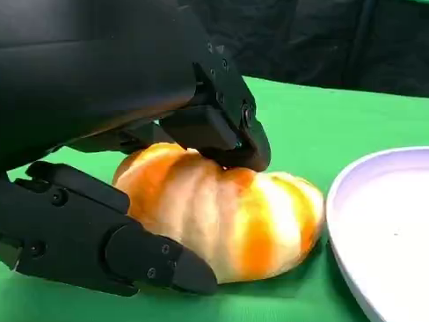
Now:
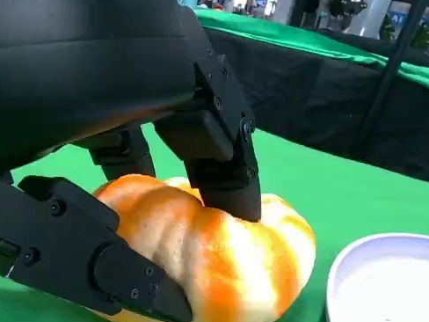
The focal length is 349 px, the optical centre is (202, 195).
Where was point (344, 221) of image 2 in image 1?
[340, 148]
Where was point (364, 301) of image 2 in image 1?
[367, 219]
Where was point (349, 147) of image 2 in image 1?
[340, 80]
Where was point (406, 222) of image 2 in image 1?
[404, 139]
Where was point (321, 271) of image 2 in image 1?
hidden
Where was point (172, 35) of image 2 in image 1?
on the gripper
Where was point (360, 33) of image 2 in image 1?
out of view
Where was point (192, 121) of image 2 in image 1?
on the gripper
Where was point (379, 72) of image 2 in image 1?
out of view
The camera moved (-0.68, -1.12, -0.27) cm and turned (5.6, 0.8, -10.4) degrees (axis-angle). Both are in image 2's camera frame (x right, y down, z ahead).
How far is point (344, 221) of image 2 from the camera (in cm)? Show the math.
In image 1: (340, 148)
Lens distortion: small
Corrected for the turn = (340, 148) rotated by (-5.6, -0.8, 10.4) degrees = (337, 207)
Shift in y = 207 - 221 = -14 px
Pixels from centre = 207 - 195 = 12 px
Depth = (focal length × move down - pixels from centre × move ahead) / shift = (349 × (-1.12) - 12 × (-0.27)) / (-14) = (-390.88 - (-3.24)) / (-14) = -387.64 / (-14) = 27.7 cm
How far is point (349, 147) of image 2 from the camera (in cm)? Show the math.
In image 1: (340, 80)
Lens distortion: small
Corrected for the turn = (340, 80) rotated by (-5.6, -0.8, 10.4) degrees = (346, 142)
Shift in y = 142 - 147 = -5 px, too small to triangulate
Estimated depth ≈ 74.8 cm
